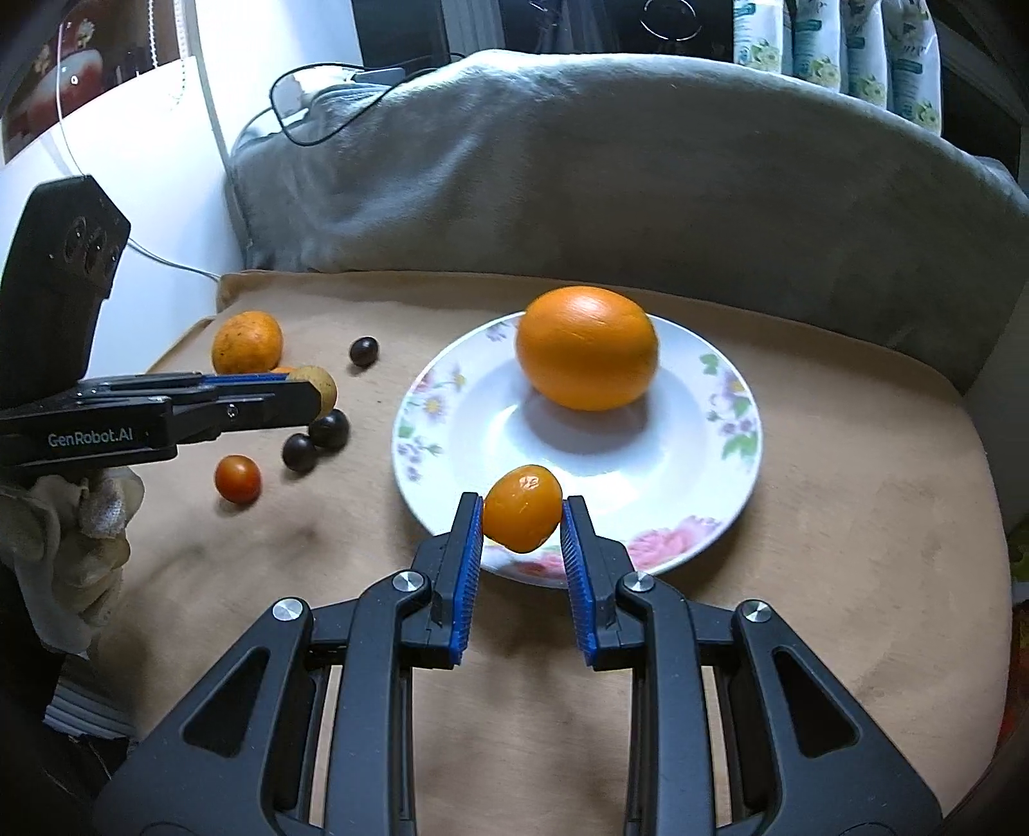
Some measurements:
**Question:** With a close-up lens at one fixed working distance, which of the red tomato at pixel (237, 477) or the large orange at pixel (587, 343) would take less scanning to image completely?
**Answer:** The red tomato

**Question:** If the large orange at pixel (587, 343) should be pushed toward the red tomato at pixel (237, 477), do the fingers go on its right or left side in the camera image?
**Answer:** Right

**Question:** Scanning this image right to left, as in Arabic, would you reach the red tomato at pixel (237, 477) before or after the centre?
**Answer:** After

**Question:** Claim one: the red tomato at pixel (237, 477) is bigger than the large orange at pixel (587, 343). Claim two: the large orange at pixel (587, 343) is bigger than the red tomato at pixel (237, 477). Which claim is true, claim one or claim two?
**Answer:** Claim two

